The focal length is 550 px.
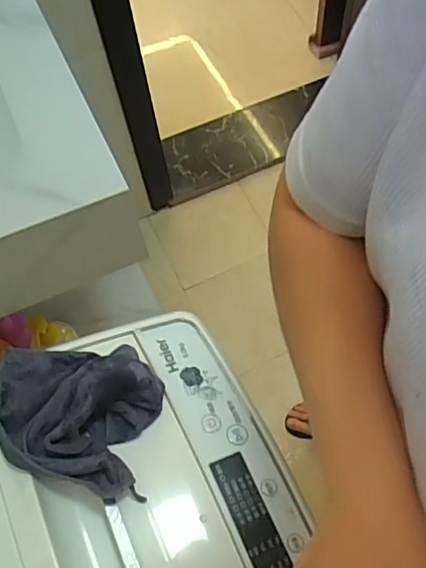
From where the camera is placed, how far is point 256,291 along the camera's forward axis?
1.693 m

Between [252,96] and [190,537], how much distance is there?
74.85 inches

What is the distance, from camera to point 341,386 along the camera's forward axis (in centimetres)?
34.3

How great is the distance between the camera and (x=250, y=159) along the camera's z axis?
1805mm

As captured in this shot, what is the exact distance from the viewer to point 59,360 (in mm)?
555

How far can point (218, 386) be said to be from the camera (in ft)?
1.857

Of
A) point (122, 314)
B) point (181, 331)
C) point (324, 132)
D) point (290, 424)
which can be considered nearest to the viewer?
point (324, 132)

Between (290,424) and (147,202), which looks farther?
(147,202)

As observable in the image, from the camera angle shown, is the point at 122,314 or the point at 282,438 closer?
the point at 122,314

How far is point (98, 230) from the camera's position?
27.40 inches

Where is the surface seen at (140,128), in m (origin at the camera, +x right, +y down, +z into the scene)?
(-0.182, -0.397, 1.486)

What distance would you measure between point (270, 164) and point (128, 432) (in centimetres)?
140.3

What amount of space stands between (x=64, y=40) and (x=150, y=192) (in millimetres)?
535

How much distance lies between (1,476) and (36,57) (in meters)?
0.566

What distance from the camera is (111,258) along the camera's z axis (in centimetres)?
75.1

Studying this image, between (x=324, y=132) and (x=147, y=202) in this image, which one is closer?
(x=324, y=132)

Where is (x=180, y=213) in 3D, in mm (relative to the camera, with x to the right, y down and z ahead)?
(-95, -211, 1714)

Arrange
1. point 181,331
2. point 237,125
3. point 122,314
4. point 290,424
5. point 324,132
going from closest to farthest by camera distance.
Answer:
point 324,132 → point 181,331 → point 122,314 → point 290,424 → point 237,125

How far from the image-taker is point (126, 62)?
4.341ft

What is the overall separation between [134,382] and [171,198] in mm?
1254

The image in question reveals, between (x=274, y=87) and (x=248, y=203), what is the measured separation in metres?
0.836

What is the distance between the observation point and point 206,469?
1.679ft

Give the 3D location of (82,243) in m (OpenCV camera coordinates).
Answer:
(-0.160, -0.048, 0.706)
